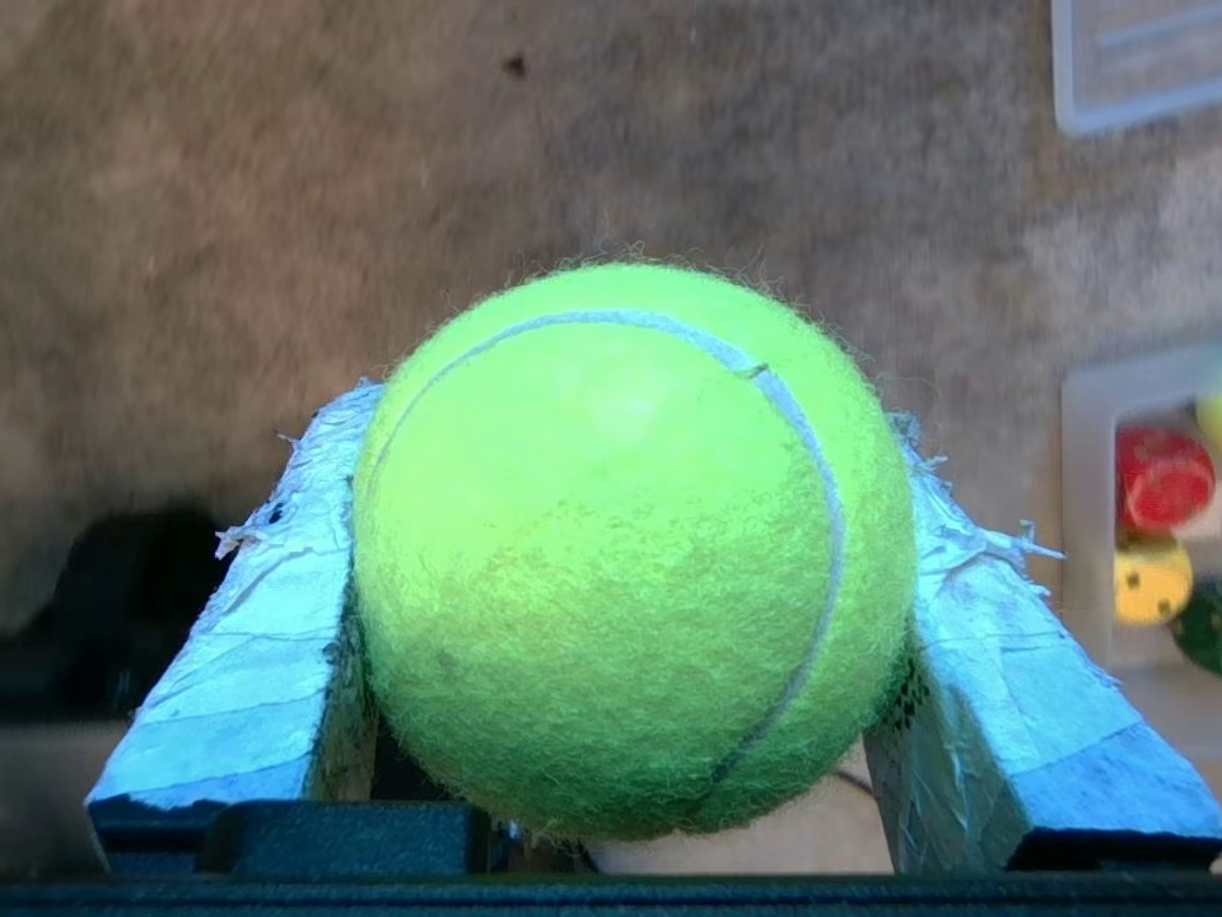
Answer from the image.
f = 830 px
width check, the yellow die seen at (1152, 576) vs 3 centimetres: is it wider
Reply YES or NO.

YES

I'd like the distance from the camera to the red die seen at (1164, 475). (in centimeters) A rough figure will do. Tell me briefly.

Estimated at 49 centimetres.

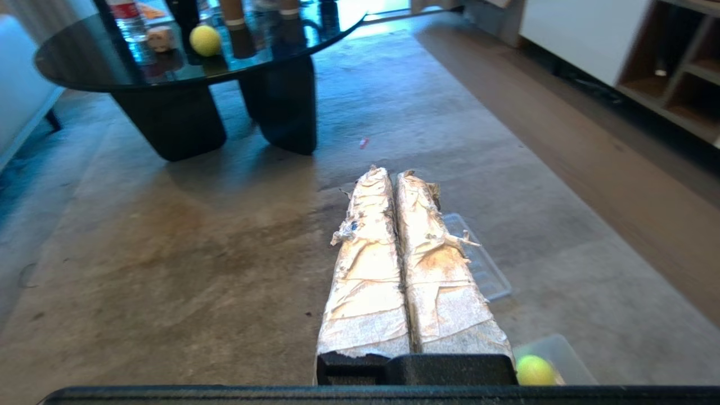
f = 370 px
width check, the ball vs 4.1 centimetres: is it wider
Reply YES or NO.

YES

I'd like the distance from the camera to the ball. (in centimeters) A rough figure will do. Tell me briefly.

Estimated at 83 centimetres.

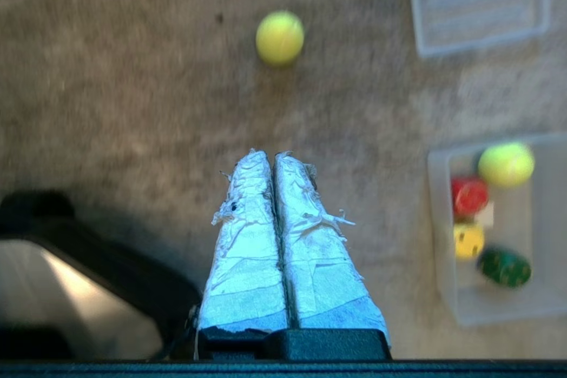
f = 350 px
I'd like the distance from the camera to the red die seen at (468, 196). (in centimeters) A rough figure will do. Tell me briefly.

Estimated at 52 centimetres.

